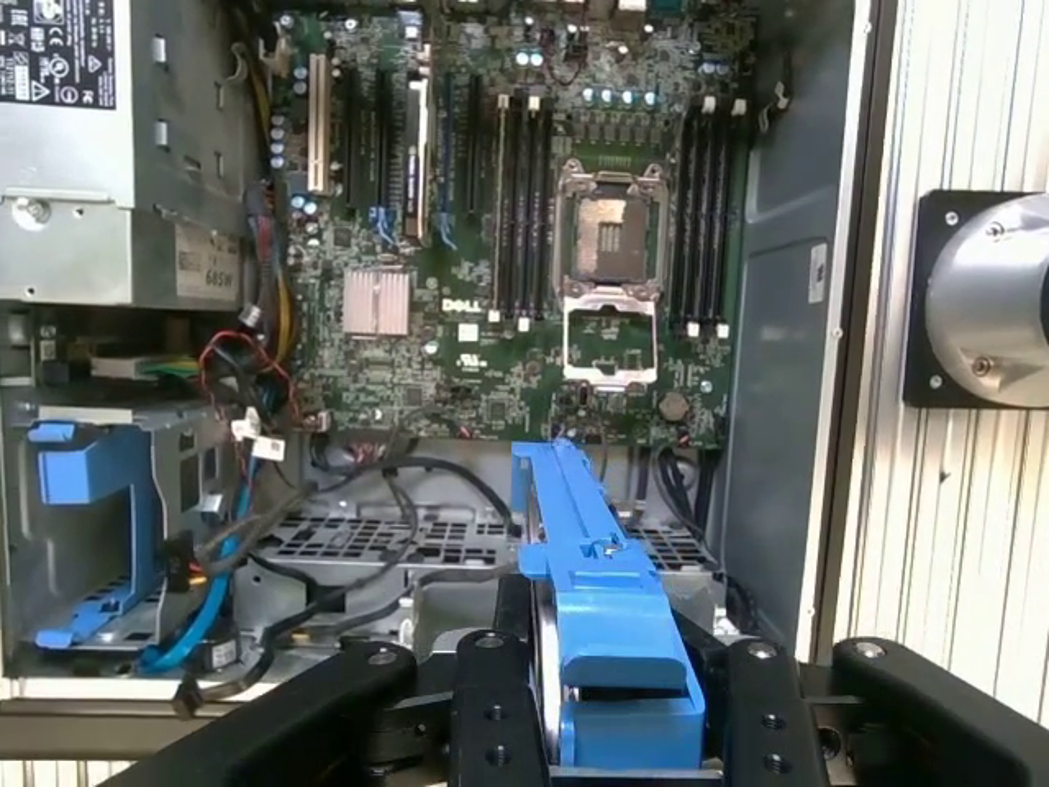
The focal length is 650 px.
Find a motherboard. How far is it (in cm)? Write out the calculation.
Pixel: (512, 181)
Edges: (287, 215), (739, 223)
Apparent span = sqrt((739 - 287)^2 + (223 - 215)^2) = 452 px
True span: about 31.1 cm
Distance from the camera = focal length * true span / apparent span = 650 * 31.1 / 452 = 44.7 cm
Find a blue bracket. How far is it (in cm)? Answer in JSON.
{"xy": [635, 714], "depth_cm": 10.1}
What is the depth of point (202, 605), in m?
0.344
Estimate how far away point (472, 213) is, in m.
0.447
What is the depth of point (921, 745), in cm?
9.7
